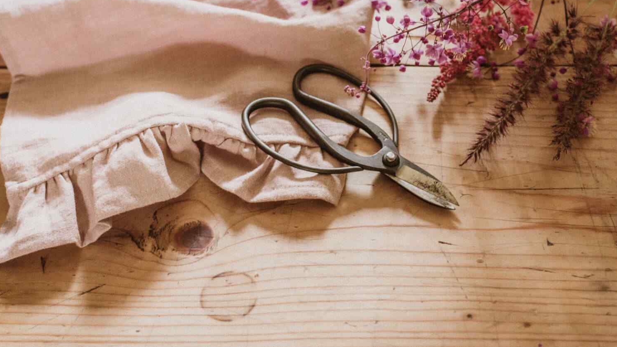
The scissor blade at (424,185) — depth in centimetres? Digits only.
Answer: 65.1
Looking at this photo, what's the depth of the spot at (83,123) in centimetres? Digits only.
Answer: 68.1
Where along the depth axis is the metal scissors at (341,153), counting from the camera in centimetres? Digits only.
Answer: 65.9
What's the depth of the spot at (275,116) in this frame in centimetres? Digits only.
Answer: 68.6
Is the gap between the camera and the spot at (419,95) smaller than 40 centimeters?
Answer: No
